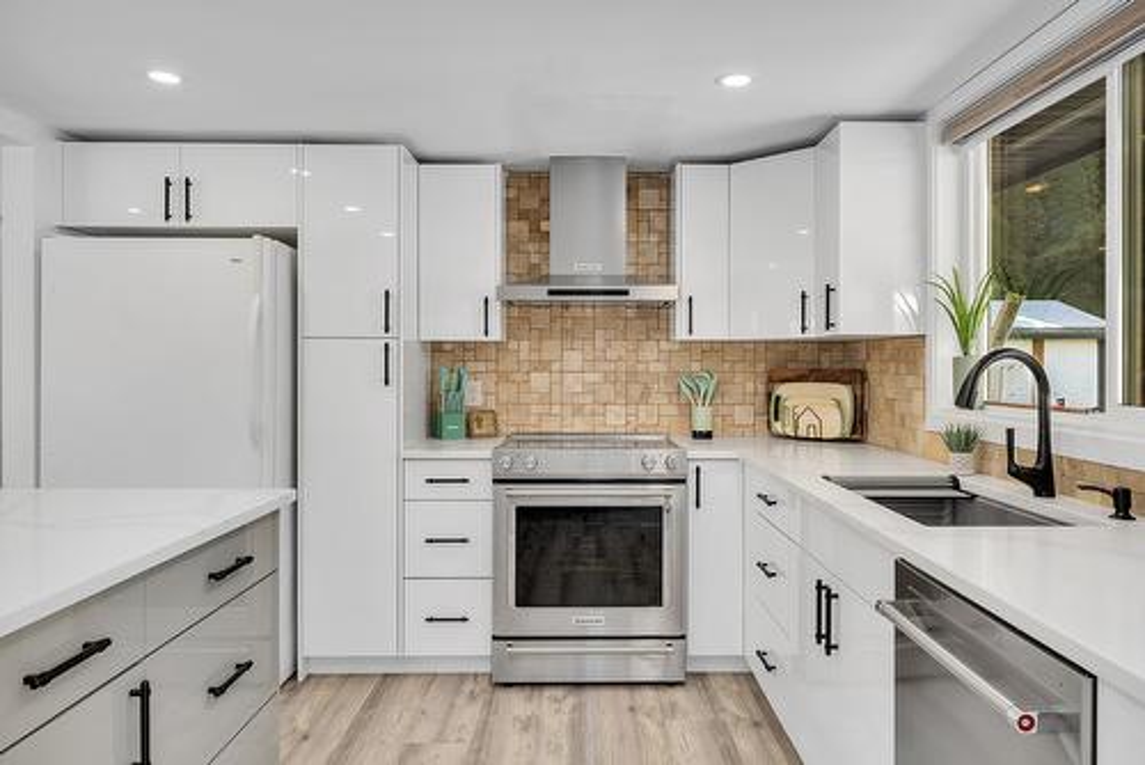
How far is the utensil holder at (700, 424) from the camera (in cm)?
381.6
